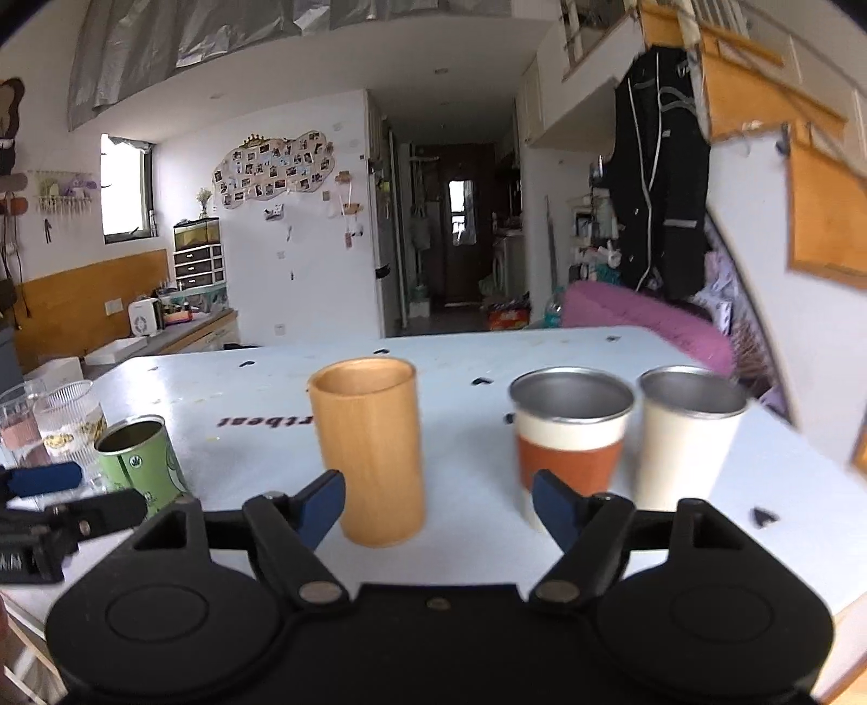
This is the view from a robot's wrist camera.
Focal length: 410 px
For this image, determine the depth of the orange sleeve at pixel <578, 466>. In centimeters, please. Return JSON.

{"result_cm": 22.5}

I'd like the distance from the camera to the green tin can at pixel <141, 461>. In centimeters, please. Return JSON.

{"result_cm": 24.4}

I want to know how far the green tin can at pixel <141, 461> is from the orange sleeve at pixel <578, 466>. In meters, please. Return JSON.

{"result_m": 0.315}

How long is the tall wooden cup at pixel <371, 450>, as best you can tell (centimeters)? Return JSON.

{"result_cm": 13.2}

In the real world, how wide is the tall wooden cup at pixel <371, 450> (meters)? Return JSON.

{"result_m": 0.064}

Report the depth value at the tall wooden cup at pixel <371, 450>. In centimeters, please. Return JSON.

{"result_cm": 23.3}

